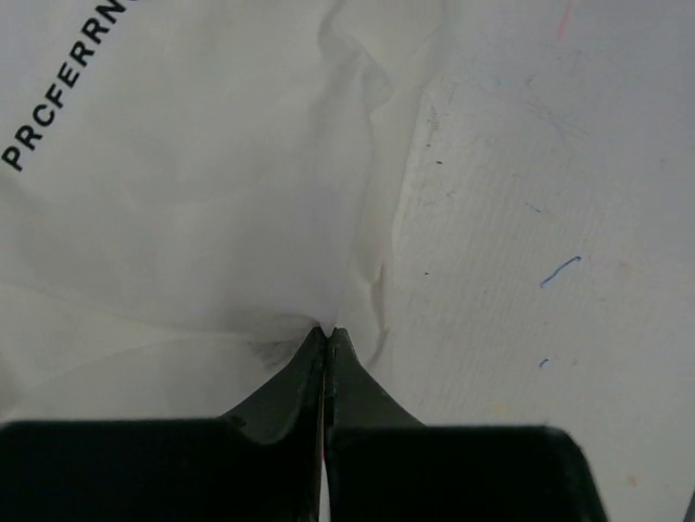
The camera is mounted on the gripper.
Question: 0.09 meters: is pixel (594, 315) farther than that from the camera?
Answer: Yes.

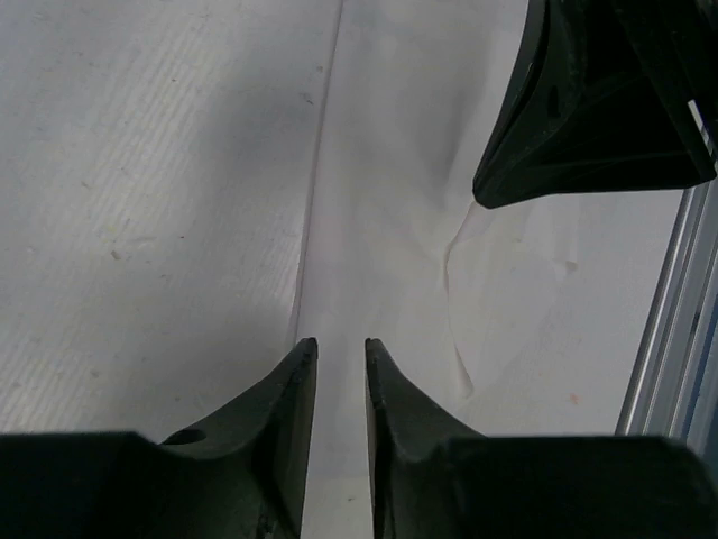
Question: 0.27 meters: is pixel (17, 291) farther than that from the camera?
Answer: No.

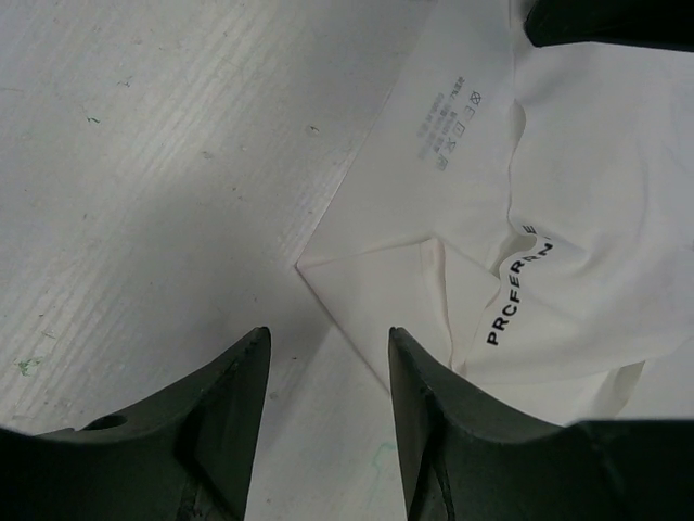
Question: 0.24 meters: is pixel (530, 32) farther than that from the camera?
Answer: No.

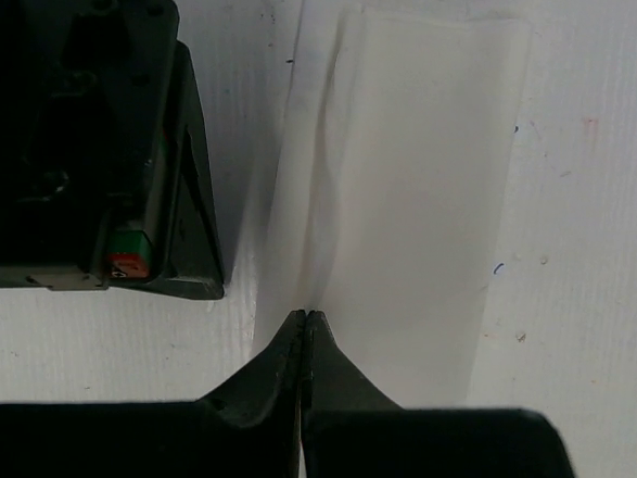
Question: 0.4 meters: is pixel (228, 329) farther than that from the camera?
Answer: No.

